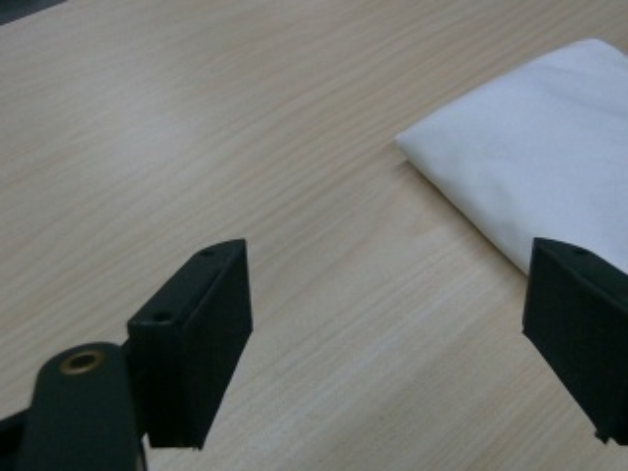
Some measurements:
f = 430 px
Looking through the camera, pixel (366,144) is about 25 centimetres away.
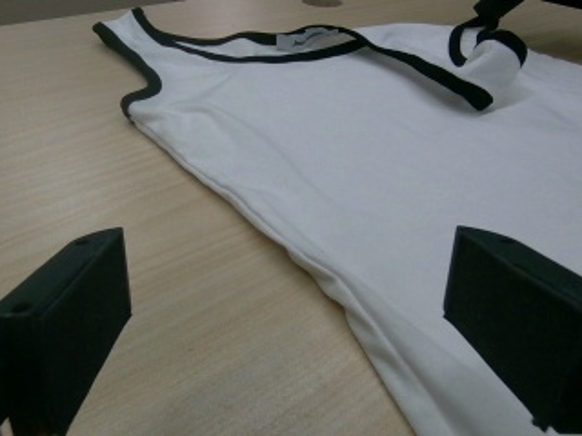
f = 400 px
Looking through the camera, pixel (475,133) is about 25 centimetres away.
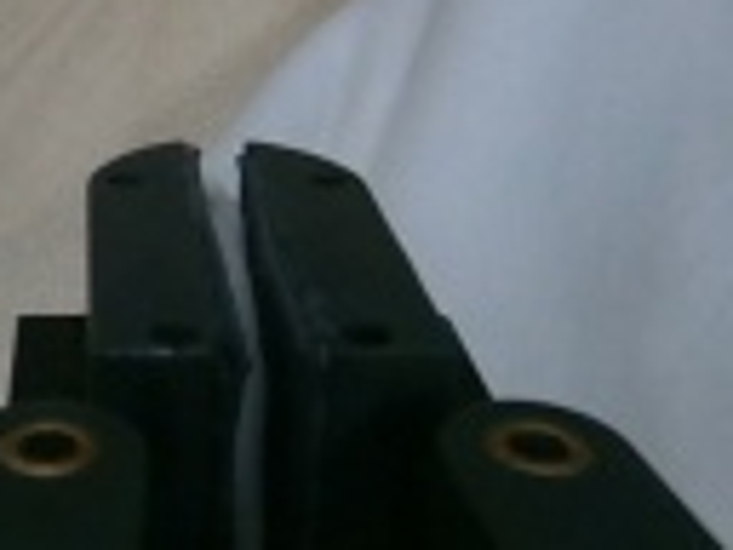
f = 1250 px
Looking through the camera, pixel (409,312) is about 8 centimetres away.
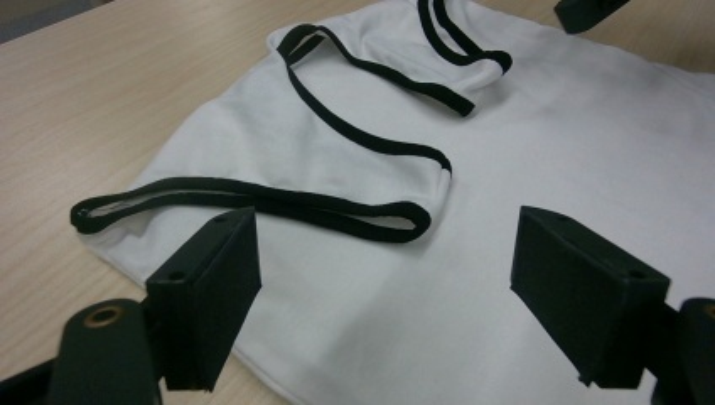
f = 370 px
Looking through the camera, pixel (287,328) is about 15 centimetres away.
